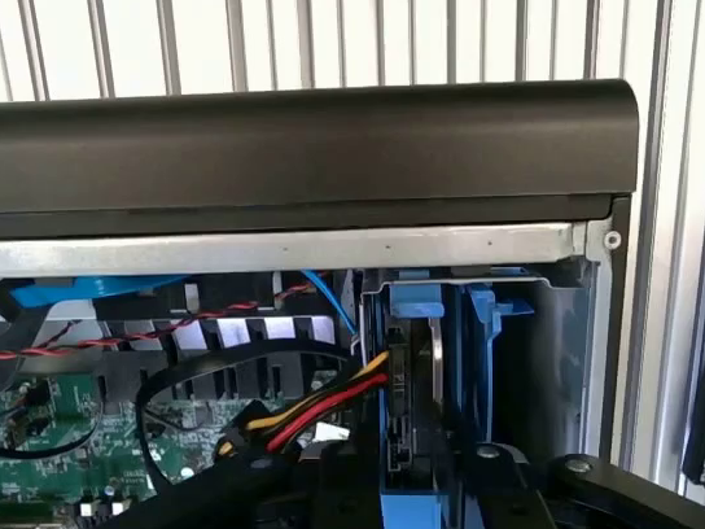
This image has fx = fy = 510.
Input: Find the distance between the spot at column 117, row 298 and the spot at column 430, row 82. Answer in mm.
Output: Roughly 210 millimeters.
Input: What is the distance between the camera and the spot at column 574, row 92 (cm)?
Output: Roughly 13.5 centimeters.
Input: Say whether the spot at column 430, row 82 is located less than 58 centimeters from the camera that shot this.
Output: Yep.
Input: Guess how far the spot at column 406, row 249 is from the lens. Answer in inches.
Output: Roughly 5.6 inches.
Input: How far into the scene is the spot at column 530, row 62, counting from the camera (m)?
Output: Roughly 0.294 meters.
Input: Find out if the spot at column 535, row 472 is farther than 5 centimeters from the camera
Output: Yep.
